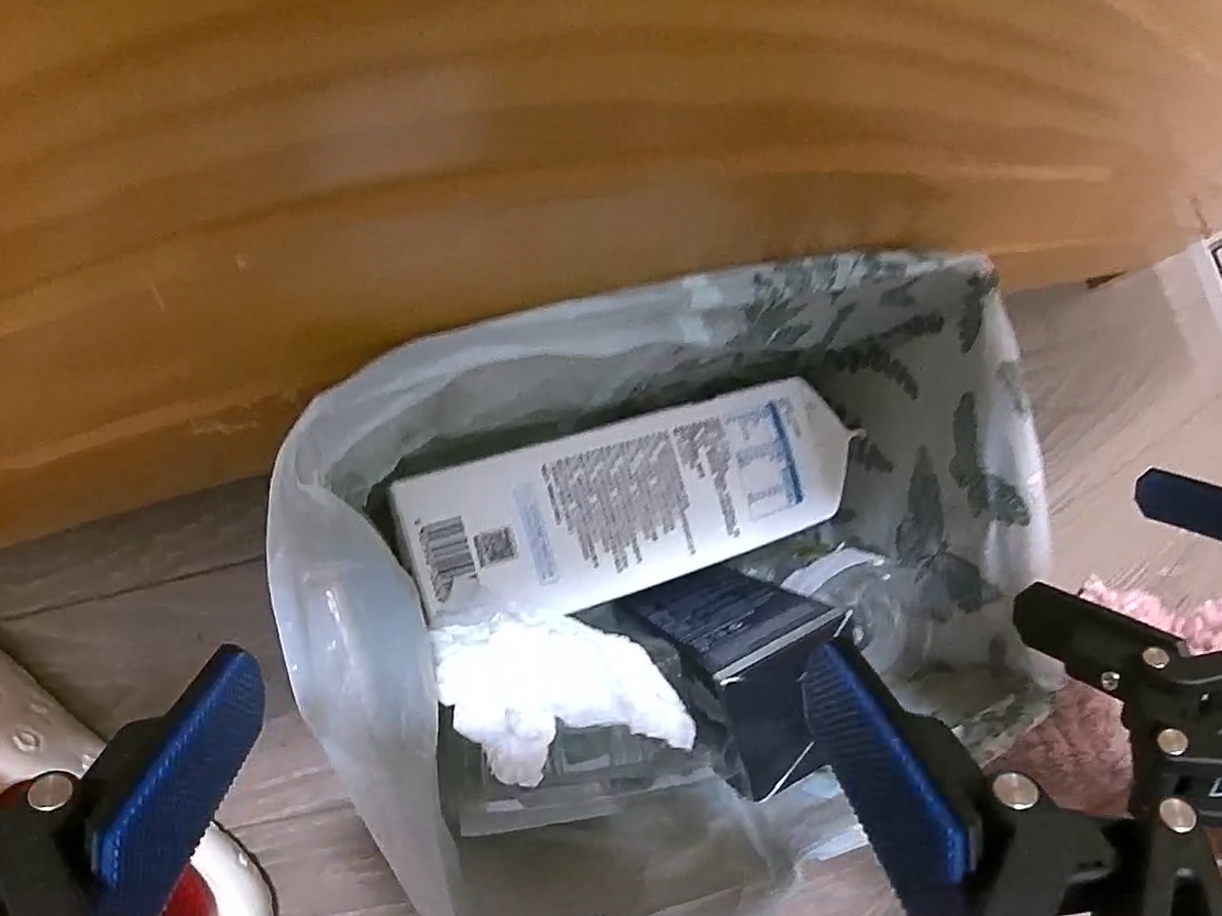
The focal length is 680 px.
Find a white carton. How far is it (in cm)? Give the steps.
Position in the image: (573, 522)
Opposite edges: (609, 425), (651, 586)
Size in the image = sqrt((651 - 609)^2 + (586 - 425)^2) = 166 px
Real size: about 7.0 cm
Distance = focal length * real size / size in the image = 680 * 7.0 / 166 = 28.7 cm
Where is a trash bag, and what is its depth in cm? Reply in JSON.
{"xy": [903, 339], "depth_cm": 28.0}
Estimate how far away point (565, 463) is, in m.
0.276
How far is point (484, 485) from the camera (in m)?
0.267
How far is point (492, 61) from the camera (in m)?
0.085
